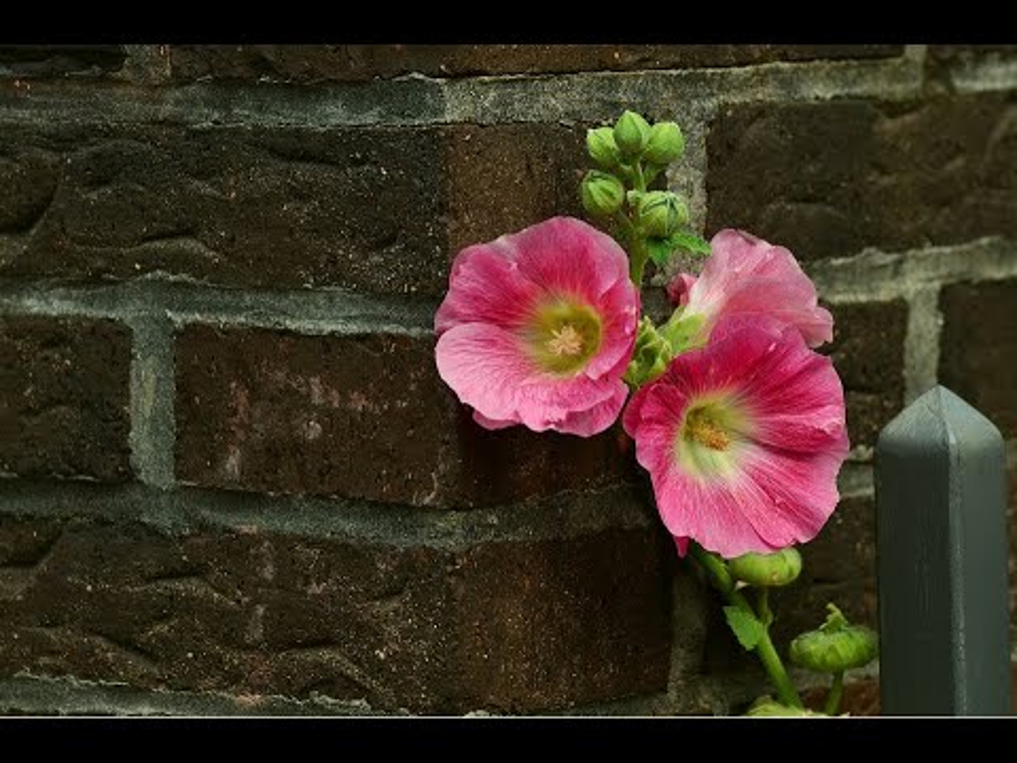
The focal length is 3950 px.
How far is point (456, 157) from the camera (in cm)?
110.3
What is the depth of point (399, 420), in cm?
111.3
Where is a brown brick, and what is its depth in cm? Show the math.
Location: (482, 58)
Opposite edges: (170, 58), (901, 51)
Size in pixels = √((901 − 170)² + (58 − 51)²) = 731 px
True size ≈ 20.7 cm
Distance = focal length × true size / size in pixels = 3950 × 20.7 / 731 = 111.9 cm
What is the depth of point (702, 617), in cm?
120.1
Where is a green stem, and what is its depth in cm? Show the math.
Location: (742, 602)
Opposite edges: (693, 541), (799, 706)
Size in pixels = √((799 − 693)² + (706 − 541)²) = 196 px
True size ≈ 5.9 cm
Distance = focal length × true size / size in pixels = 3950 × 5.9 / 196 = 118.9 cm
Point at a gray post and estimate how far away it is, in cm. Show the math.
Location: (943, 560)
Opposite edges: (939, 386), (948, 713)
Size in pixels = √((948 − 939)² + (713 − 386)²) = 327 px
True size ≈ 9.3 cm
Distance = focal length × true size / size in pixels = 3950 × 9.3 / 327 = 112.3 cm
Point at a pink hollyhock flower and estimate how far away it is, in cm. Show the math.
Location: (742, 439)
Opposite edges: (727, 556), (759, 316)
Size in pixels = √((759 − 727)² + (556 − 316)²) = 242 px
True size ≈ 6.9 cm
Distance = focal length × true size / size in pixels = 3950 × 6.9 / 242 = 112.6 cm
